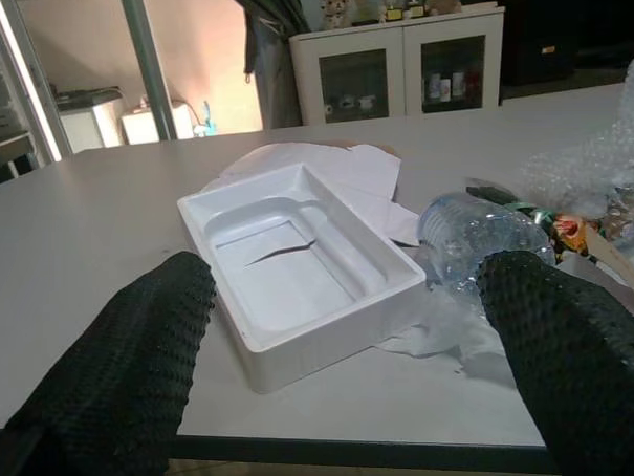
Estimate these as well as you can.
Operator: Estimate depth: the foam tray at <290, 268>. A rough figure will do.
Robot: 270 millimeters
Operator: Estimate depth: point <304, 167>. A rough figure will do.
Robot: 318 millimeters
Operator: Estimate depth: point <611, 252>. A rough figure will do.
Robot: 225 millimeters
